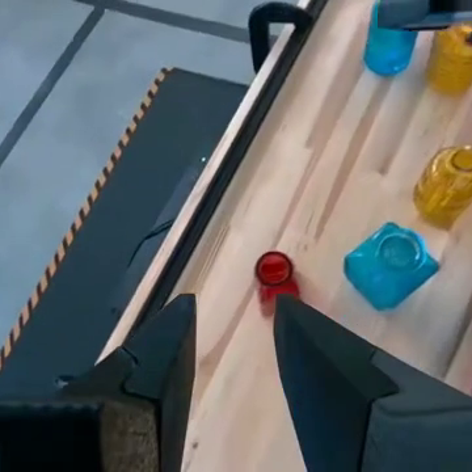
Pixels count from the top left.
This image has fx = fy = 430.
For the yellow vase @ <454, 177>, what's the left/right correction for the gripper? 9.7 in right.
How far away along the pointing direction is the yellow vase @ <454, 177> from the gripper fingertips? 13.1 in.
